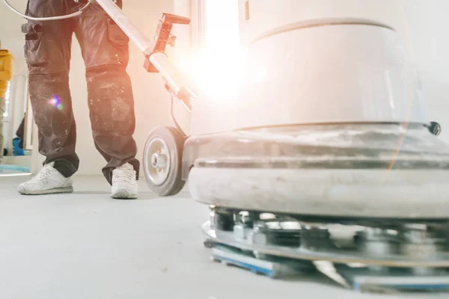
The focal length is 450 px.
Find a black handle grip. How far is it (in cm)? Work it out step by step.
Location: (174, 19)
Opposite edges: (162, 17), (189, 21)
Span in pixels = √((189 − 162)² + (21 − 17)²) = 27 px
True span ≈ 10.5 cm
Distance from the camera = focal length × true span ÷ span in pixels = 450 × 10.5 ÷ 27 = 175.0 cm
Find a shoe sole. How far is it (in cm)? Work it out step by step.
Location: (49, 191)
Opposite edges: (19, 193), (72, 189)
Span in pixels = √((72 − 19)² + (193 − 189)²) = 53 px
True span ≈ 30.0 cm
Distance from the camera = focal length × true span ÷ span in pixels = 450 × 30.0 ÷ 53 = 254.7 cm
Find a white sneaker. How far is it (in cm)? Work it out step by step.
Location: (46, 182)
Opposite edges: (17, 187), (71, 179)
Span in pixels = √((71 − 17)² + (187 − 179)²) = 55 px
True span ≈ 30.0 cm
Distance from the camera = focal length × true span ÷ span in pixels = 450 × 30.0 ÷ 55 = 245.5 cm
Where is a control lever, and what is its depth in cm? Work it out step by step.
Location: (164, 37)
Opposite edges: (147, 70), (176, 15)
Span in pixels = √((176 − 147)² + (70 − 15)²) = 62 px
True span ≈ 24.4 cm
Distance from the camera = focal length × true span ÷ span in pixels = 450 × 24.4 ÷ 62 = 177.1 cm
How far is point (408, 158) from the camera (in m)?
1.008
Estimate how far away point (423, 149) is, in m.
1.023
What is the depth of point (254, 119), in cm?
114.6
